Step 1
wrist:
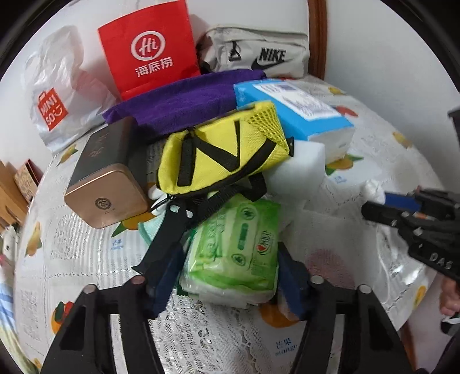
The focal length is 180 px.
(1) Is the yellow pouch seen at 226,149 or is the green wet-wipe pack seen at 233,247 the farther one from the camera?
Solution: the yellow pouch
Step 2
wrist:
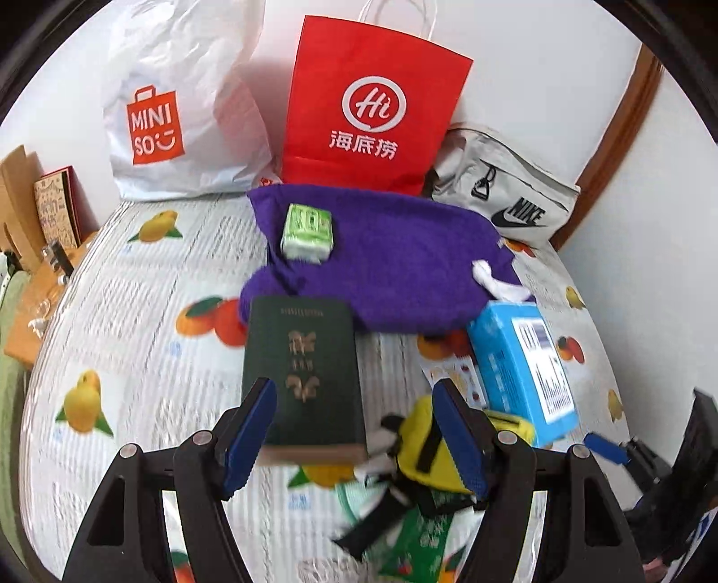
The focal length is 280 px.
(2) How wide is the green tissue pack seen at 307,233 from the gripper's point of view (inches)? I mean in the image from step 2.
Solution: 2.2 inches
